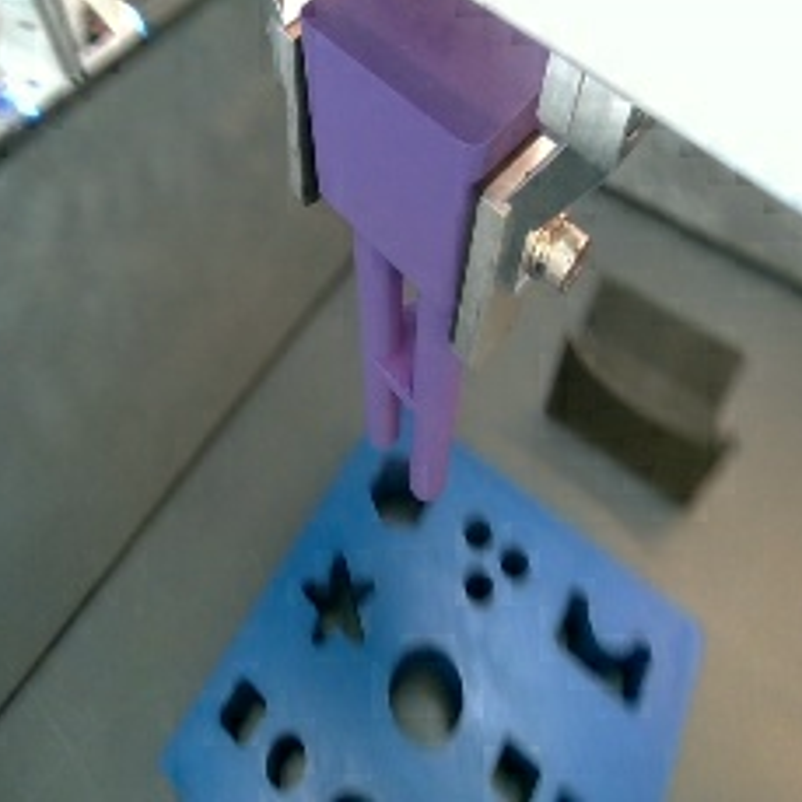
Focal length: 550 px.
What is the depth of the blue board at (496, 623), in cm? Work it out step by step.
Actual size: about 26.5 cm
Edges: (250, 623), (691, 623)
Size in the image = 691 - 250 = 441 px
Distance = focal length * actual size / size in the image = 550 * 26.5 / 441 = 33.0 cm
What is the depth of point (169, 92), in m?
0.434
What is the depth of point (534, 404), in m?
0.457
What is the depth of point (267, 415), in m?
0.461
